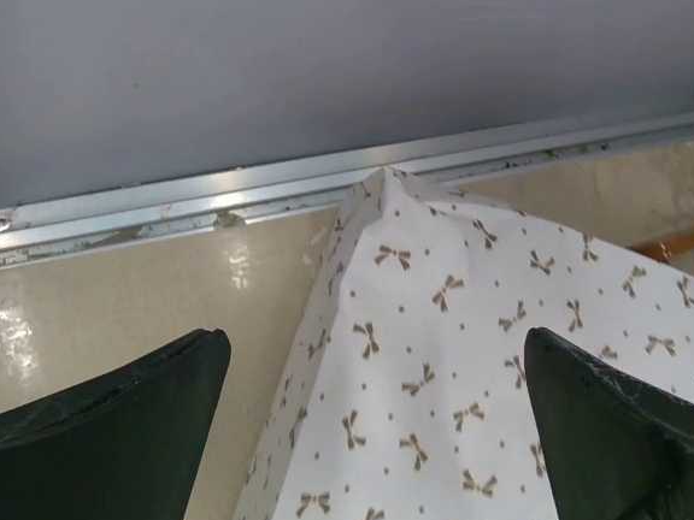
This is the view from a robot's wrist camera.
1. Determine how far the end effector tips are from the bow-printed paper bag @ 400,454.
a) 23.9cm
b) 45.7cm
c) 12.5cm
c) 12.5cm
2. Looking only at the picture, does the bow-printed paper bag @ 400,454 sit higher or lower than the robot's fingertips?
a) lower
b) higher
a) lower
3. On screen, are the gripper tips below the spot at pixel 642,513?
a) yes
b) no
b) no
